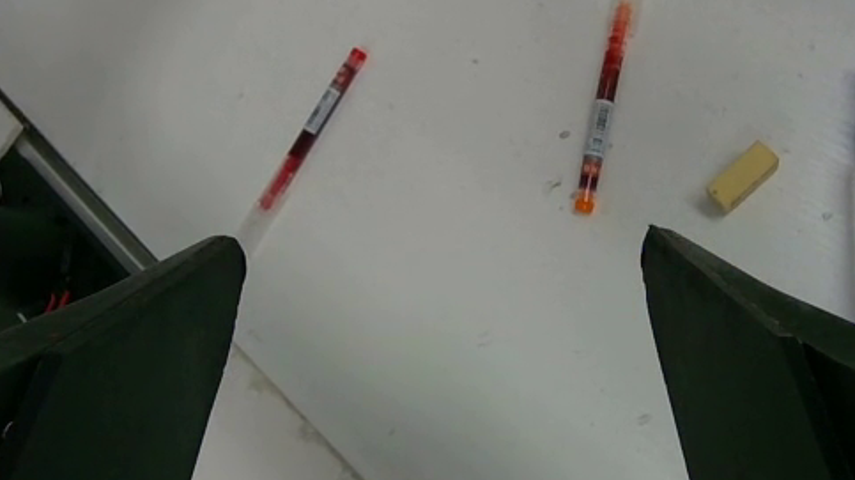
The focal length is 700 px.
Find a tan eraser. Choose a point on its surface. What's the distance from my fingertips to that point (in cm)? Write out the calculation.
Where the fingertips would meet: at (440, 248), depth: about 14.9 cm
Tan eraser: at (747, 174), depth: about 31.2 cm
Ahead = object depth - fingertip depth = 31.2 - 14.9 = 16.3 cm
Right of the fingertips: about 13.2 cm
Down from the fingertips: about -1.2 cm
Total distance = sqrt(ahead^2 + right^2 + down^2) = sqrt(16.3^2 + 13.2^2 + (-1.2)^2) = 21.0 cm
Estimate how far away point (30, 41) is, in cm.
55.0
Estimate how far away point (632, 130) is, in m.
0.356
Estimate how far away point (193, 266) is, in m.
0.124
